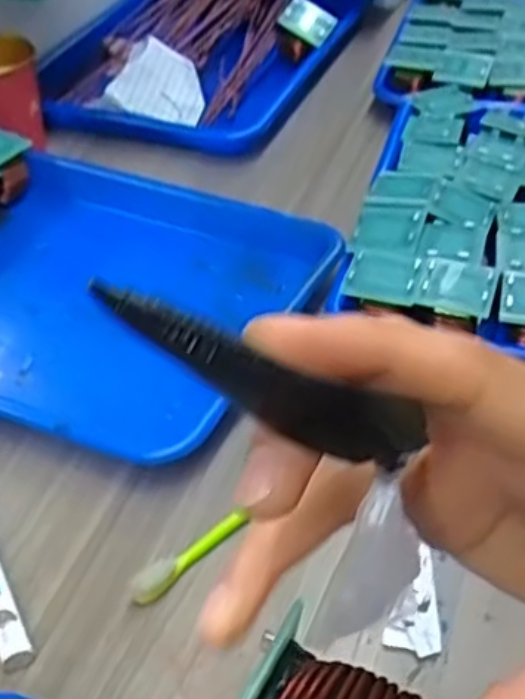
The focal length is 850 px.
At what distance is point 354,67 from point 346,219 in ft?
0.708

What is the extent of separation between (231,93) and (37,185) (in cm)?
22.3

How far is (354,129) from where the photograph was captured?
0.820 meters

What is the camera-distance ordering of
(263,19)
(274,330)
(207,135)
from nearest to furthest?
1. (274,330)
2. (207,135)
3. (263,19)

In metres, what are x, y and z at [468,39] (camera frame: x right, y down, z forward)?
(0.200, -0.297, 0.833)

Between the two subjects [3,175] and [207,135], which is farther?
[207,135]

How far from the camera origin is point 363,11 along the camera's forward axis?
3.292 ft

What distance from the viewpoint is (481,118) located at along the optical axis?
2.260ft

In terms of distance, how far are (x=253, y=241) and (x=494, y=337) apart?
8.22 inches

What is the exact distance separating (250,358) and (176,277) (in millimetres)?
508

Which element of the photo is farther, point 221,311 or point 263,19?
point 263,19

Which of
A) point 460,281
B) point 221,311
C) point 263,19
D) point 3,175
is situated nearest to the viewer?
point 460,281

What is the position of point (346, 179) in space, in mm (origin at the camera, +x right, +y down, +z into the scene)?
(79, -155, 792)

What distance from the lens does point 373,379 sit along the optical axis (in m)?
0.143

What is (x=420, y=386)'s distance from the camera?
14.6 centimetres

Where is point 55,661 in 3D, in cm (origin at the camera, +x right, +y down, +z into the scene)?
(-9.7, 14.7, 39.6)

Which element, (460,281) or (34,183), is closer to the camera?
(460,281)

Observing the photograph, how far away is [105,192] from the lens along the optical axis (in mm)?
701

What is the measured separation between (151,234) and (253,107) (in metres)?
0.207

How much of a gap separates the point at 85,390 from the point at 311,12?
0.534 metres

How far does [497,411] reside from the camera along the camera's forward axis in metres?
0.151

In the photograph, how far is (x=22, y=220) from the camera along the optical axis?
69.2 cm

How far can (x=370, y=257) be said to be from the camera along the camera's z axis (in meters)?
0.555
